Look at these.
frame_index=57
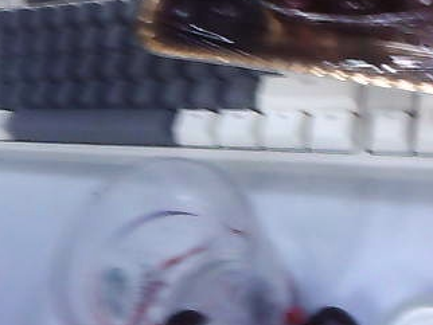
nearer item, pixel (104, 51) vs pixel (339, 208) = pixel (339, 208)
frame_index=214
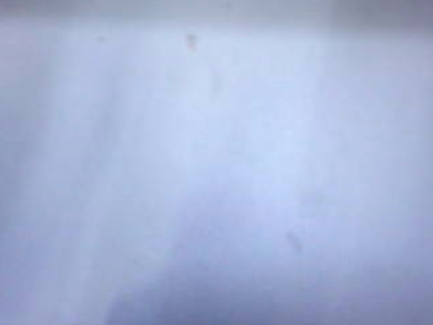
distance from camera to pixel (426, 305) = 105 millimetres
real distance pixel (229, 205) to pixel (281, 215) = 10 millimetres
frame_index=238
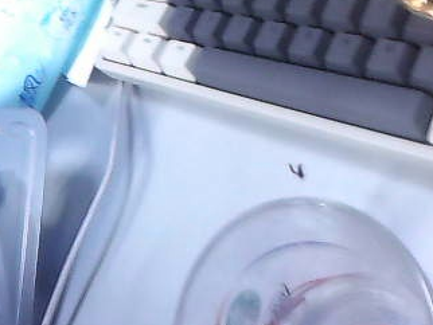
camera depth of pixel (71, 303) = 329 millimetres
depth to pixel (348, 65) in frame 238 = 259 millimetres
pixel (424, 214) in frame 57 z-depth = 292 millimetres
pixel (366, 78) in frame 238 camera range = 260 millimetres
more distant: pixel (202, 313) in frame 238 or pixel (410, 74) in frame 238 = pixel (202, 313) in frame 238
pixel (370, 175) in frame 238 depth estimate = 282 millimetres
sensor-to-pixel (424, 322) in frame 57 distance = 267 millimetres
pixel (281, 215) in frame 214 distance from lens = 112 millimetres
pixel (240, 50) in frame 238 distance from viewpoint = 296 millimetres
